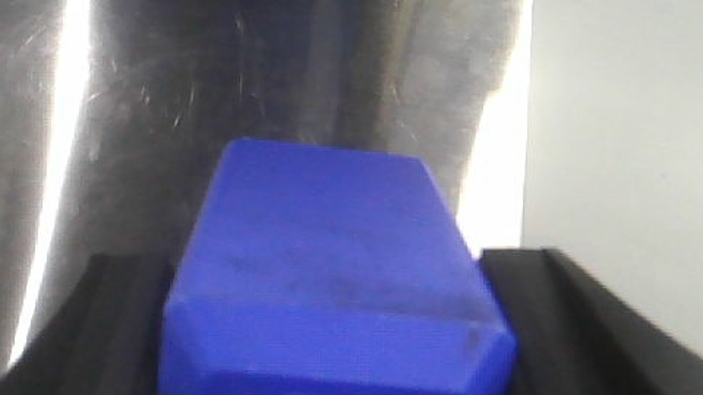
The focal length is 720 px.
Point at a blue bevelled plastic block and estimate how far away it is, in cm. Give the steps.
Pixel: (340, 341)
Opposite edges: (166, 310), (498, 310)
Size in the image = 498 - 166 = 332 px
Real size ≈ 3.9 cm
Distance = focal length · real size / size in the image = 720 · 3.9 / 332 = 8.5 cm
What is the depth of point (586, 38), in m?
1.181
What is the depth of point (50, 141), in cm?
33.2
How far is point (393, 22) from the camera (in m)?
0.363
